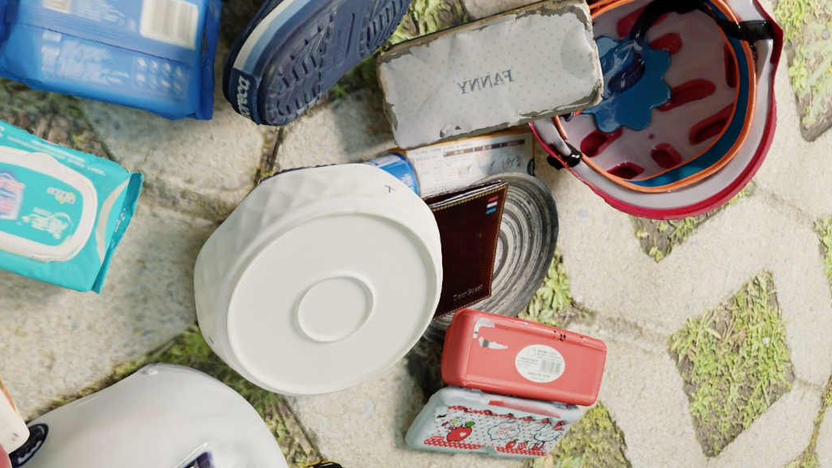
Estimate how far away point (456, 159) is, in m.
0.676
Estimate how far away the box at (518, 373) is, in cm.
73.9
